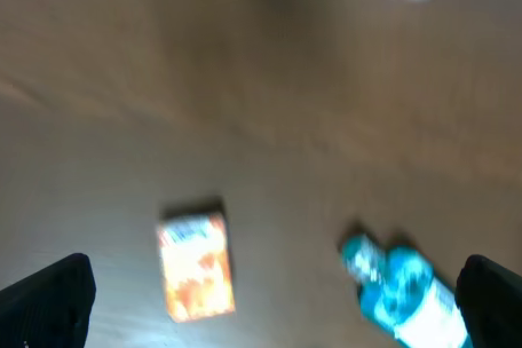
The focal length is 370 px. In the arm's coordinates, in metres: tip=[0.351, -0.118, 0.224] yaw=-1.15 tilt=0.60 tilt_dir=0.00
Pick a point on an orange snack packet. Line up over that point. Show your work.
Orange snack packet: at (194, 237)
Spot straight below the gripper: (196, 206)
Error right in the image ≈ -0.004 m
Error up in the image ≈ -0.023 m
Image right, in the arm's axes = (cos(yaw), sin(yaw)) = (cos(-1.15), sin(-1.15)) = (0.408, -0.913)
Image up, in the arm's axes = (-sin(yaw), cos(yaw)) = (0.913, 0.408)
Move = error right × image right + error up × image up = -0.004 × (0.408, -0.913) + (-0.023) × (0.913, 0.408) = (-0.023, -0.006) m
New position = tip + move = (0.351, -0.118) + (-0.023, -0.006) = (0.328, -0.124) m
Length of the move = √((-0.023)² + (-0.006)²) = 0.024 m
Lined up already (within 0.02 m)? 0.024 ≥ 0.02, so no
